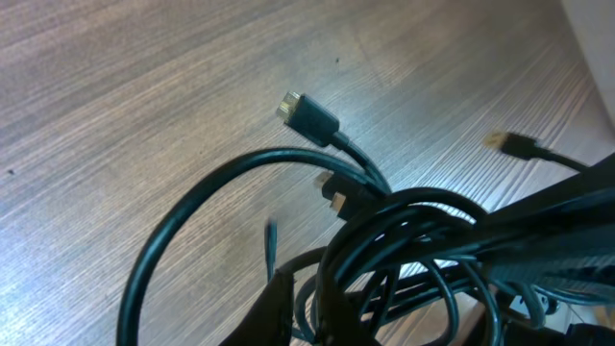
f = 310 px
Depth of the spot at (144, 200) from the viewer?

The depth is 282 millimetres.

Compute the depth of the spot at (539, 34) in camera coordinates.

559 millimetres from the camera.

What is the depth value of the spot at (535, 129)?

That's 535 millimetres.

